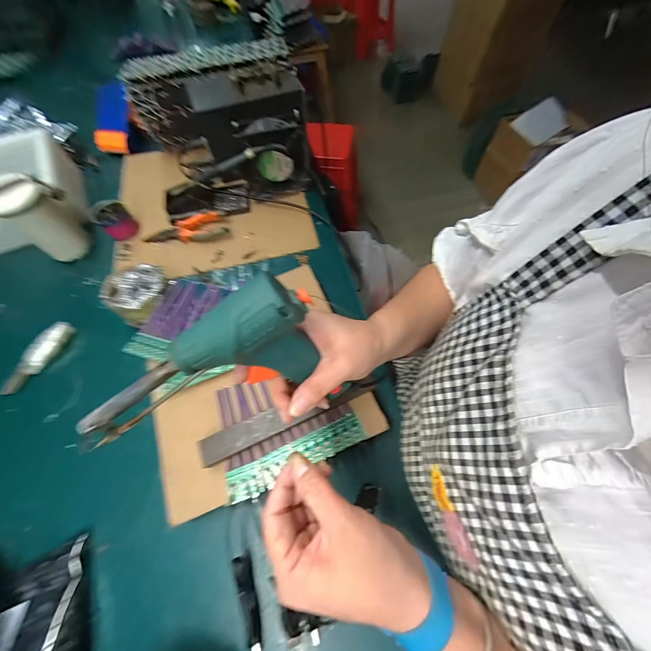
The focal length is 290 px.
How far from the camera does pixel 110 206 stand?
521 mm

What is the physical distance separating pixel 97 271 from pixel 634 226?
2.224ft

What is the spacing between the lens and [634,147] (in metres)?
0.17

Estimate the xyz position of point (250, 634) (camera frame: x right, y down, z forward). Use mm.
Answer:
(-72, 296, 277)

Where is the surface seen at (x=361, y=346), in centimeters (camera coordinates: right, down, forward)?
(3.0, 1.7, 24.3)

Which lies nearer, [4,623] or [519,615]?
[519,615]

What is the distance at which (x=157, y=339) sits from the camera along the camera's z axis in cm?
39.9

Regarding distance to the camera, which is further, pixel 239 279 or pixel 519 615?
pixel 239 279

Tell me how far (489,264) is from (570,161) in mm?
86

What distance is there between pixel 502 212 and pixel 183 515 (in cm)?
43.1

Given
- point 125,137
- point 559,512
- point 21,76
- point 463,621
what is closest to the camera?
point 559,512

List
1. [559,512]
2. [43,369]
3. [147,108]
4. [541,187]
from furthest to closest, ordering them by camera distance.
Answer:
1. [147,108]
2. [43,369]
3. [541,187]
4. [559,512]

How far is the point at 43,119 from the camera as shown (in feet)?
2.10

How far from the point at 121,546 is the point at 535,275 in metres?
0.50

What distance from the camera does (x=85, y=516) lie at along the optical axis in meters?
0.34

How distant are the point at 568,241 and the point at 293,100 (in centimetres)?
50.8

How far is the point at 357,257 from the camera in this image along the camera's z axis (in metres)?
0.86

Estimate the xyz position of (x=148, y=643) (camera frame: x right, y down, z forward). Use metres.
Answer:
(-0.178, 0.319, 0.289)

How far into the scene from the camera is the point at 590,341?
0.17 meters

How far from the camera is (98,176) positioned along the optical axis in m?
0.63

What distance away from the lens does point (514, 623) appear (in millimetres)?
188

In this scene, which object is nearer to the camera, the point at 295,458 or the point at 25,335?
the point at 295,458

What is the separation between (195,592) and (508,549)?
0.32 metres
